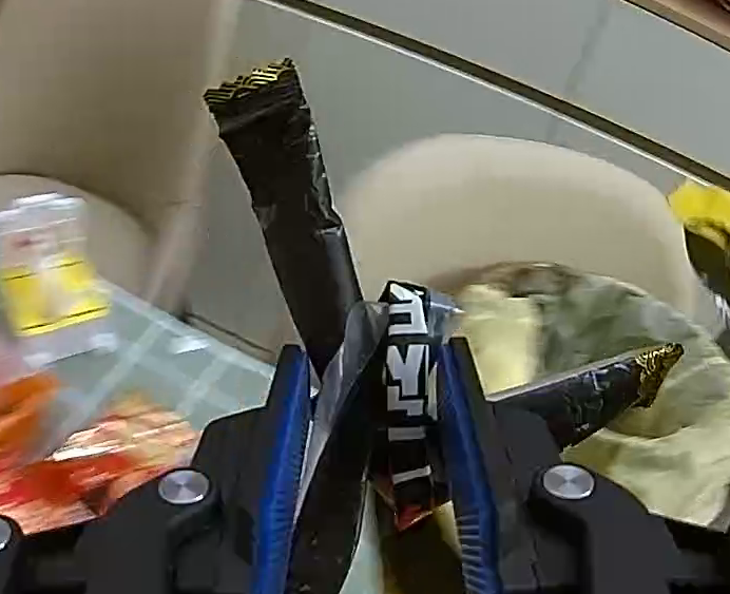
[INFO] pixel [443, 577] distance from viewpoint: 50.0 centimetres
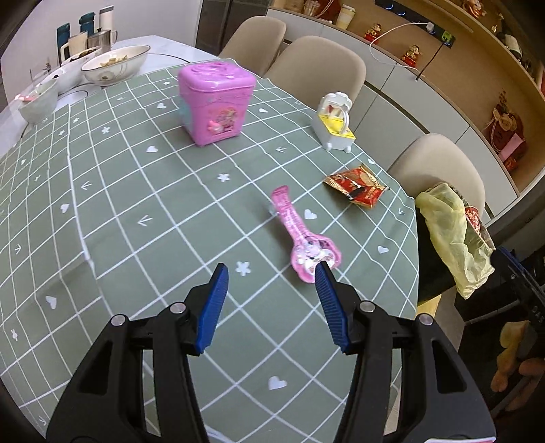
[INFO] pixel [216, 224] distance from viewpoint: 20.0 centimetres
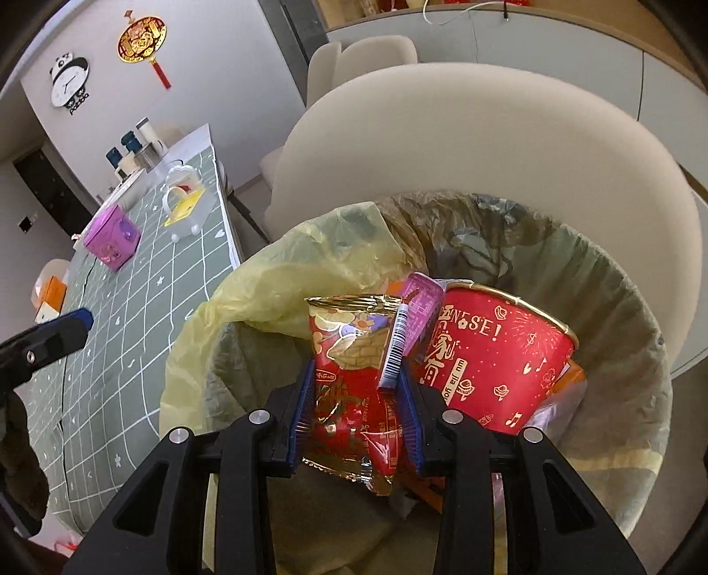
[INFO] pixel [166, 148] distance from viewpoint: 86.9 centimetres
